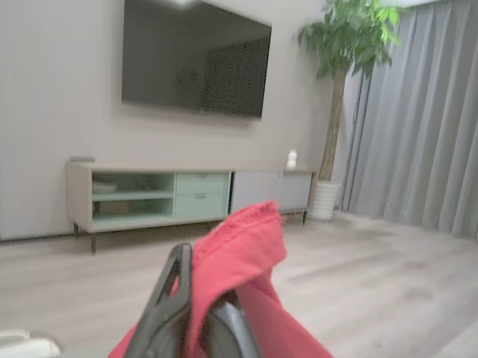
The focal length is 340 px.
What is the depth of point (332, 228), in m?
2.91
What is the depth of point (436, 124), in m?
2.98
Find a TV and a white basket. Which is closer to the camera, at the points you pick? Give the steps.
TV: pixel (197, 49), depth ≈ 226.6 cm
White basket: pixel (4, 356), depth ≈ 84.5 cm
Compare the depths: 84.5 < 226.6
Closer: white basket
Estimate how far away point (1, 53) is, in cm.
177.0
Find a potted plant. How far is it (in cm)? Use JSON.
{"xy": [348, 25], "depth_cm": 261.3}
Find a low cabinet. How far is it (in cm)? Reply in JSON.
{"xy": [161, 194], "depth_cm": 209.7}
